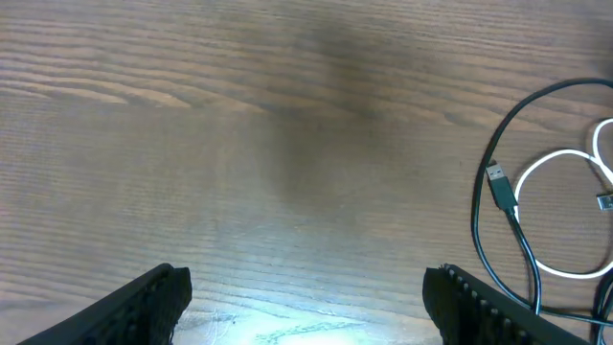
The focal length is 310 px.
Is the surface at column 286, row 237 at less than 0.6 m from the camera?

yes

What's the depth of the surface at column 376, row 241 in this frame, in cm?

The surface at column 376, row 241 has a depth from the camera of 27.8 cm.

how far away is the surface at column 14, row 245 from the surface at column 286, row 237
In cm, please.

The 3D distance between the surface at column 286, row 237 and the surface at column 14, row 245 comes to 24.2 cm.

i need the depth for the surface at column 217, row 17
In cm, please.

The depth of the surface at column 217, row 17 is 31.3 cm.

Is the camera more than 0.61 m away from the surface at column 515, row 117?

no

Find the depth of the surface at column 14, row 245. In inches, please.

Along the camera's viewing axis, the surface at column 14, row 245 is 10.8 in out.

